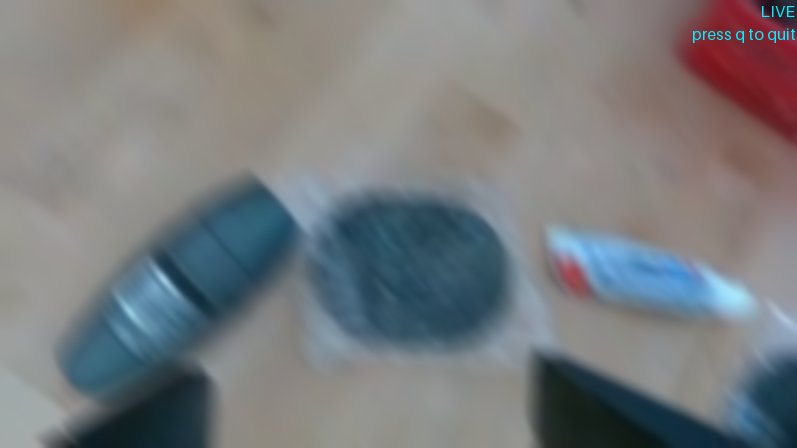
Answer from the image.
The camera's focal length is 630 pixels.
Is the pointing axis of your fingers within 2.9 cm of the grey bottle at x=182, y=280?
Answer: no
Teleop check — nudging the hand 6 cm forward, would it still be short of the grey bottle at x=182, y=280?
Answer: yes
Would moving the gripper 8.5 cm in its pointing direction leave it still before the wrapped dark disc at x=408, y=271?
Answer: yes
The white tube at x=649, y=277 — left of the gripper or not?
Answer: no
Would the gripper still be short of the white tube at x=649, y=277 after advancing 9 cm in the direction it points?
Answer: yes
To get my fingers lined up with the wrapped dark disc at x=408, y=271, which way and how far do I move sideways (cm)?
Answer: Probably 3.5 cm right.
